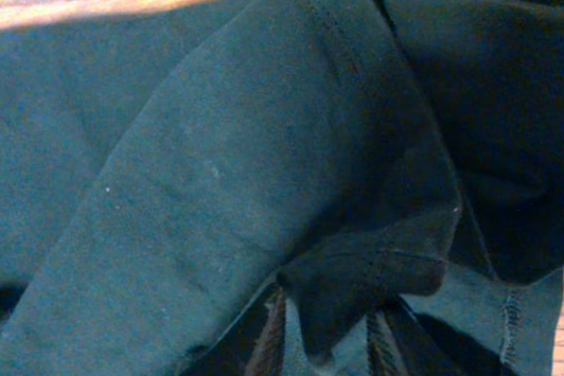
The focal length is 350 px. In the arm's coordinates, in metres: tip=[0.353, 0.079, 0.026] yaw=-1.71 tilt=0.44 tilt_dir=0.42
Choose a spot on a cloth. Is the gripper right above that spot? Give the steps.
Cloth: pixel (230, 132)
Going straight down, the gripper lands at: (344, 278)
Gap right in the picture ~ -0.043 m
Gap up in the picture ~ 0.052 m
Picture right, in the arm's axes = (cos(yaw), sin(yaw)) = (cos(-1.71), sin(-1.71)) = (-0.139, -0.990)
Picture up, in the arm's axes = (-sin(yaw), cos(yaw)) = (0.990, -0.139)
Move = gap right * picture right + gap up * picture up = -0.043 * (-0.139, -0.990) + 0.052 * (0.990, -0.139) = (0.057, 0.035) m
Goal = tip + move = (0.353, 0.079) + (0.057, 0.035) = (0.410, 0.114) m
Length of the move = sqrt(0.057**2 + 0.035**2) = 0.067 m
Lined up (within 0.02 m)? 0.067 >= 0.02, so no
